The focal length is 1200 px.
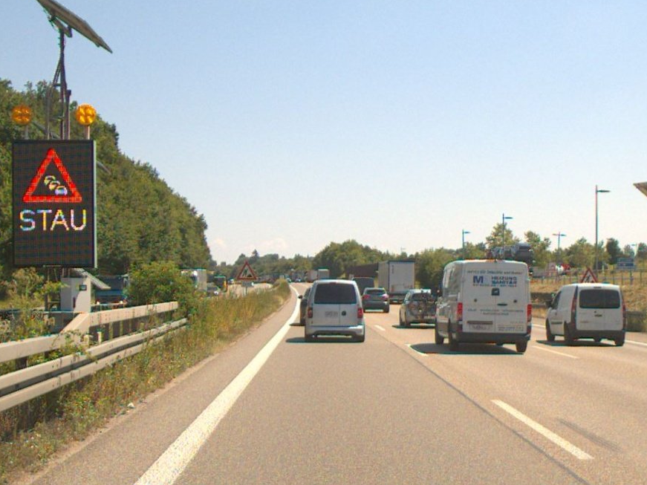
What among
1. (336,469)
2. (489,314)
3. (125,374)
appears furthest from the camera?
(489,314)

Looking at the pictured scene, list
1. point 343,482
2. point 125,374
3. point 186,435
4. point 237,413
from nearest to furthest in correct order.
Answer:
point 343,482 → point 186,435 → point 237,413 → point 125,374

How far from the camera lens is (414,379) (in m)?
21.4

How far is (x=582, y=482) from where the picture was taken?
9.97 m

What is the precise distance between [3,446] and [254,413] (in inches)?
215

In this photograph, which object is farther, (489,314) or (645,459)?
(489,314)

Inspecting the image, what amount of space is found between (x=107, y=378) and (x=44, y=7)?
24.6 ft

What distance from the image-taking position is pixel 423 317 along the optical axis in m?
47.7

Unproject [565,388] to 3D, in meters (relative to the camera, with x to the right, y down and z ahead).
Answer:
(4.00, 2.31, 19.69)

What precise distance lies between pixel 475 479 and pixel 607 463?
5.52ft

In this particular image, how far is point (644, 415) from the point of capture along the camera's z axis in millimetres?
15425

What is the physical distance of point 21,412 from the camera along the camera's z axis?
41.4 feet

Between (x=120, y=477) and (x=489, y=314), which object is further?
(x=489, y=314)

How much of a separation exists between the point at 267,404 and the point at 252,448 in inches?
185

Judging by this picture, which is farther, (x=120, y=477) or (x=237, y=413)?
(x=237, y=413)

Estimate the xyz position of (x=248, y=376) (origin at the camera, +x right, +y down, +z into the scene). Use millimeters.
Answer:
(-1367, 2337, 21897)

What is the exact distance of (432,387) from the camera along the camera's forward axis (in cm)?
1970

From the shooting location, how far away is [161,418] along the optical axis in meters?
14.6

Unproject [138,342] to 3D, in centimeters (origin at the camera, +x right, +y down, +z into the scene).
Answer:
(-309, 159, 2006)

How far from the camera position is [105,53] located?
2243 centimetres

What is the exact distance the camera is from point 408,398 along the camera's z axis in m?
17.6

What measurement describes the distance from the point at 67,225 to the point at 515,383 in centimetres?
809

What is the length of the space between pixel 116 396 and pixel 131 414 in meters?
0.62
